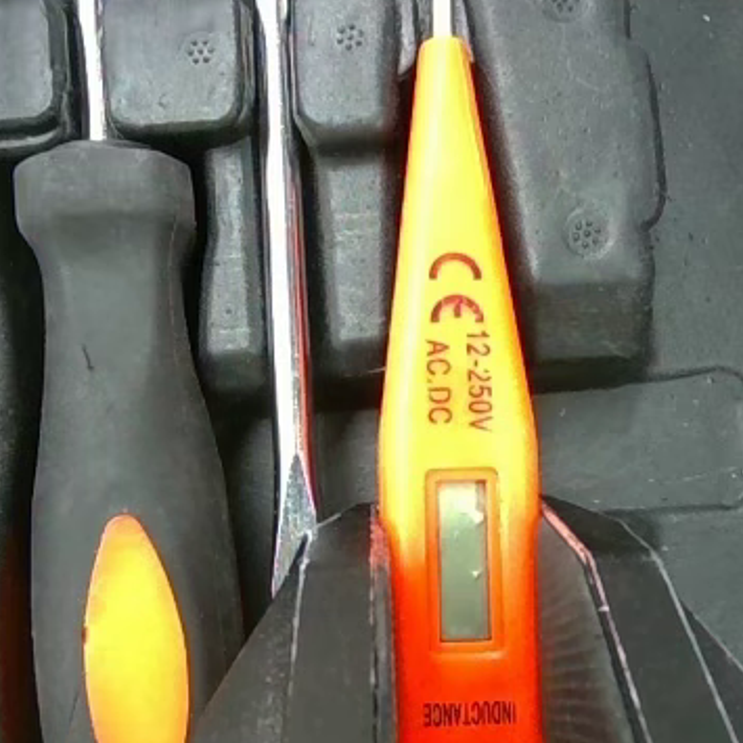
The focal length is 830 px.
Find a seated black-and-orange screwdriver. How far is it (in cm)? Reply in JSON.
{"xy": [114, 593], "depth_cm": 9.1}
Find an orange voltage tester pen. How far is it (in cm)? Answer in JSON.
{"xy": [457, 446], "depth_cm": 9.2}
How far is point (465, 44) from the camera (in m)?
0.099
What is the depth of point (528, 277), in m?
0.096
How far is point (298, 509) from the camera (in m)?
0.098
